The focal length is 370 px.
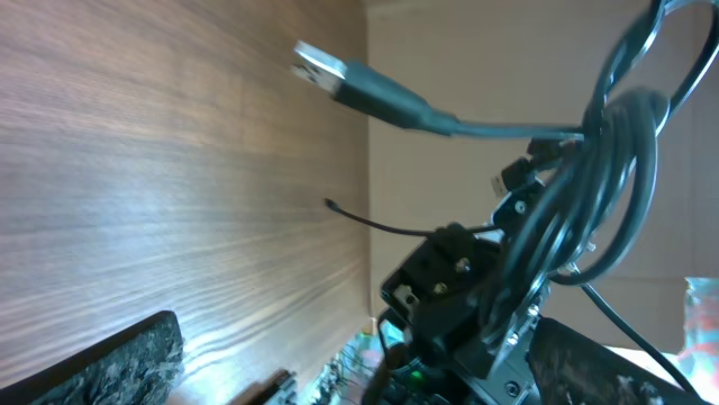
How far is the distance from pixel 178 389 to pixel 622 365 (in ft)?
1.472

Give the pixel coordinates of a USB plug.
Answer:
(326, 69)

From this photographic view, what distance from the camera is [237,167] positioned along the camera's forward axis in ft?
1.578

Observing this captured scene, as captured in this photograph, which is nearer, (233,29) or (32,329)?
(32,329)

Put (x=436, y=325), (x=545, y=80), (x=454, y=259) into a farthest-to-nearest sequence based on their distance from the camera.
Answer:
(x=545, y=80) → (x=454, y=259) → (x=436, y=325)

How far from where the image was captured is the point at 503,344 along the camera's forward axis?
0.180 meters

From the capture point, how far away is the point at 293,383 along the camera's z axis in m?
0.586

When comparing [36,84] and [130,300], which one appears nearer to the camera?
[36,84]

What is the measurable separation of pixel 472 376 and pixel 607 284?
74.1 centimetres

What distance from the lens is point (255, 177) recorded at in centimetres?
51.6

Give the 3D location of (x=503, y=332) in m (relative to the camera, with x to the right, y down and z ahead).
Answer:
(0.067, 0.060, 0.168)

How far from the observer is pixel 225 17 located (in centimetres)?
45.7

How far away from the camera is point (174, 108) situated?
389mm

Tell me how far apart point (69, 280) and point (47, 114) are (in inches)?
5.26

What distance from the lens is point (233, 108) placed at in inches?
18.54

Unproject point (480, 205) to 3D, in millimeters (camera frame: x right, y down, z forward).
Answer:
(283, 5, 860)

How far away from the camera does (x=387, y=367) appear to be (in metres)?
0.303

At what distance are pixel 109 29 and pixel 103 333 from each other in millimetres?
272
